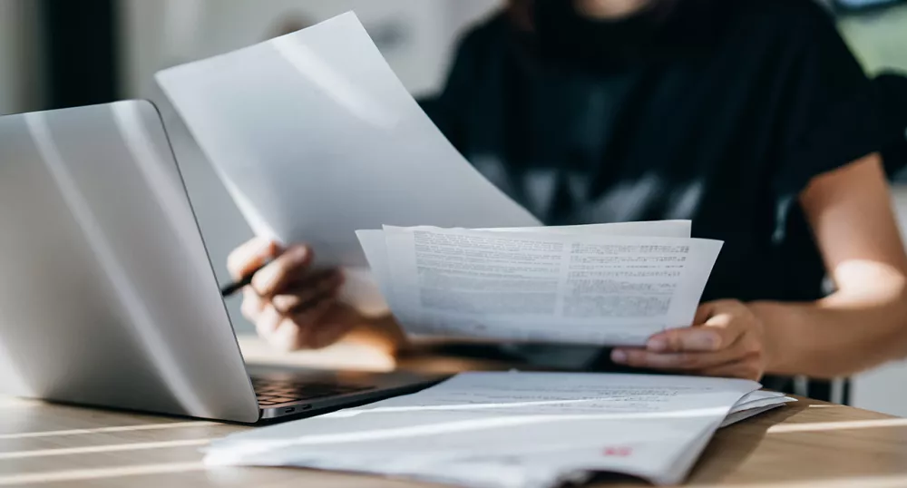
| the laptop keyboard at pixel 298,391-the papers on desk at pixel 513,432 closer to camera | the papers on desk |
